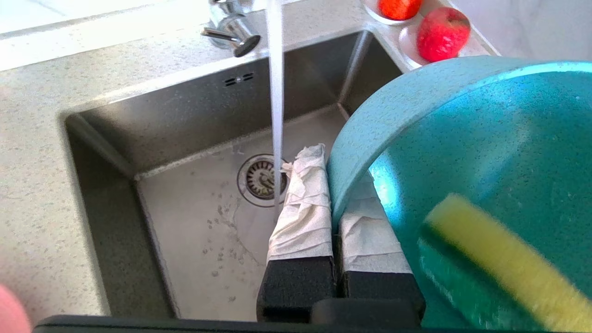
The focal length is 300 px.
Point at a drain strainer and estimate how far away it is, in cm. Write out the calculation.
Pixel: (255, 171)
Edge pixels: (255, 155), (255, 205)
Size in the image = 205 − 155 = 50 px
Actual size ≈ 10.7 cm
Depth = focal length × actual size ÷ size in the image = 300 × 10.7 ÷ 50 = 64.2 cm
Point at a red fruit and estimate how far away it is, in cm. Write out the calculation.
Pixel: (445, 27)
Edge pixels: (421, 21), (461, 48)
Size in the image = √((461 − 421)² + (48 − 21)²) = 48 px
Actual size ≈ 7.5 cm
Depth = focal length × actual size ÷ size in the image = 300 × 7.5 ÷ 48 = 46.9 cm
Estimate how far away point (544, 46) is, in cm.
47.7
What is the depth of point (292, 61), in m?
0.53
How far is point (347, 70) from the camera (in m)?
0.62
